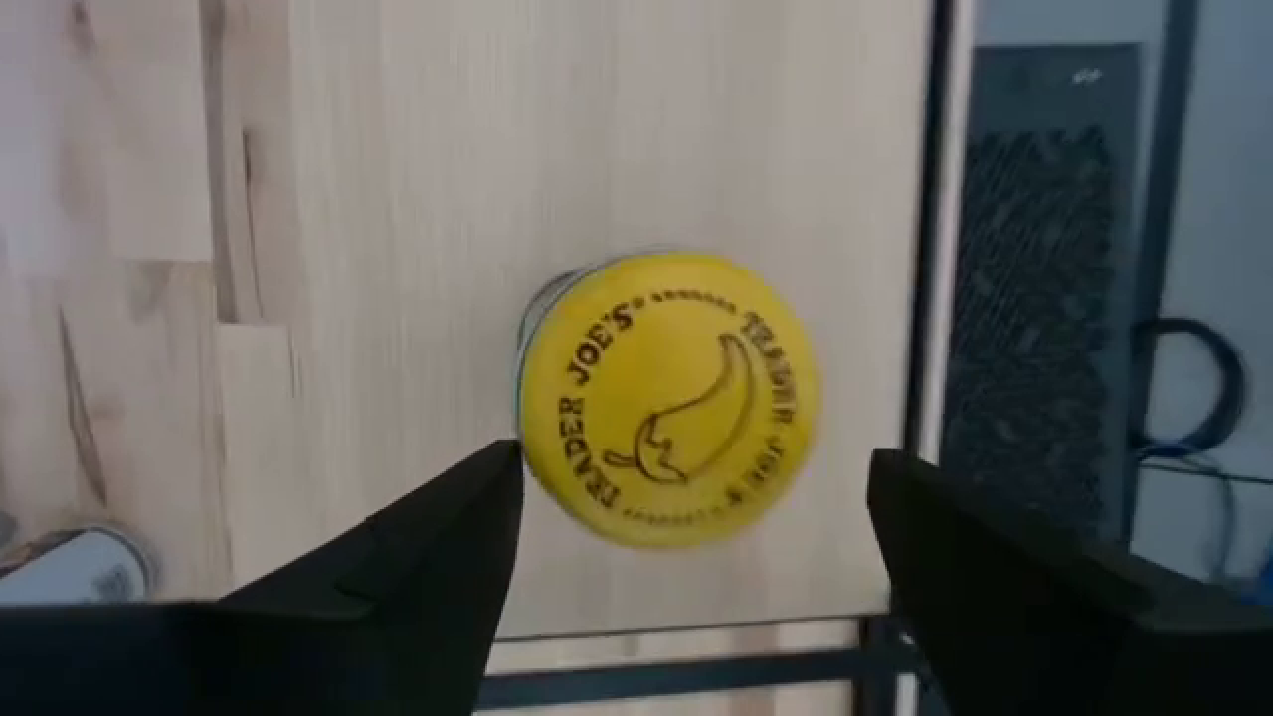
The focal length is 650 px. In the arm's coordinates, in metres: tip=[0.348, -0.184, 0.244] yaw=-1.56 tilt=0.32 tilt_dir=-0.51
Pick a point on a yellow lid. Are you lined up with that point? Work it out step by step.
Yellow lid: pixel (669, 394)
Spot straight below the gripper: (702, 472)
Gap right in the picture ≈ -0.009 m
Gap up in the picture ≈ 0.015 m
Picture right, in the arm's axes = (cos(yaw), sin(yaw)) = (cos(-1.56), sin(-1.56)) = (0.011, -1.000)
Picture up, in the arm's axes = (-sin(yaw), cos(yaw)) = (1.000, 0.011)
Move = gap right * picture right + gap up * picture up = -0.009 * (0.011, -1.000) + 0.015 * (1.000, 0.011) = (0.015, 0.009) m
Goal = tip + move = (0.348, -0.184) + (0.015, 0.009) = (0.363, -0.175) m
Length of the move = sqrt(0.015^2 + 0.009^2) = 0.017 m
Lined up (within 0.02 m)? 0.017 < 0.02, so yes
